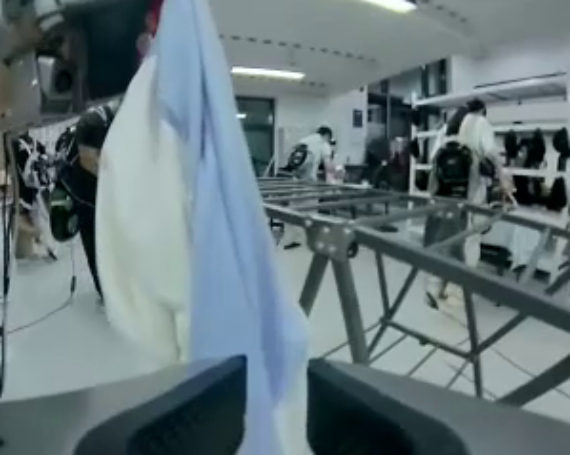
Q: Depth reading at the point at x=61, y=324?
A: I'd say 1.8 meters.
Q: Work out which of the point at x=494, y=250 and the point at x=422, y=27 is closer to the camera.
A: The point at x=494, y=250 sits closer.
Q: Which of these is closer to the viewer: the point at x=496, y=229 or the point at x=393, y=353?
A: Should be the point at x=393, y=353.
Q: nearer the camera? the point at x=500, y=284 or the point at x=521, y=172
A: the point at x=500, y=284
Q: Measure how far the point at x=521, y=172 and the point at x=496, y=229 are from each other.
A: Estimated: 1.0 meters.
